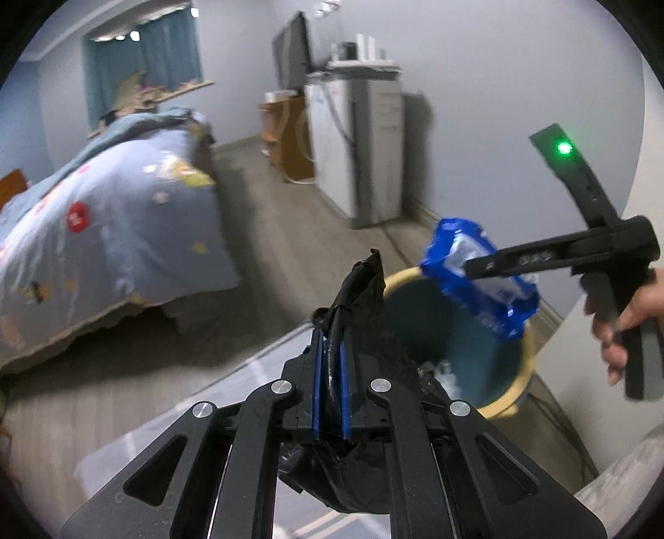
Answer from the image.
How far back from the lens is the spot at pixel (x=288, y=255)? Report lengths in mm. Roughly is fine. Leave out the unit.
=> 895
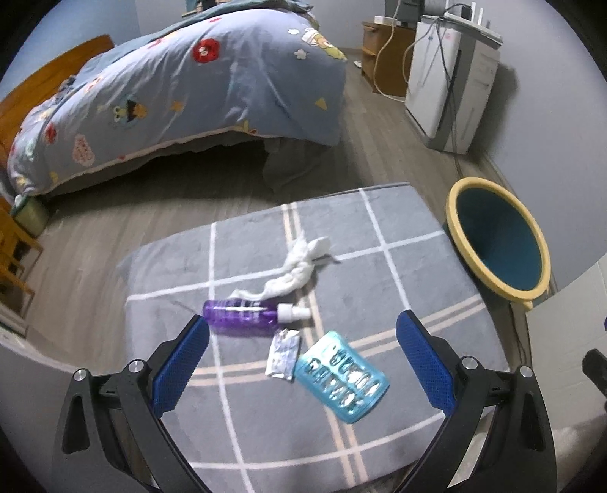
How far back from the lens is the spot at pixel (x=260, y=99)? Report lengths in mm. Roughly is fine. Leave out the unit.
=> 464
